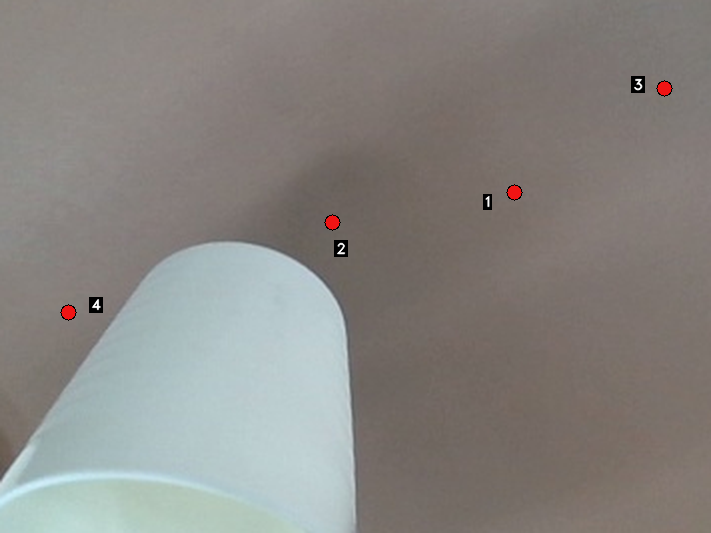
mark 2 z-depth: 37.7 centimetres.
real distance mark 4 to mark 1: 24.2 centimetres.
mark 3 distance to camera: 33.0 centimetres.
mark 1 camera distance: 35.7 centimetres.
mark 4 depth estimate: 42.0 centimetres.
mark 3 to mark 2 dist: 16.2 centimetres.
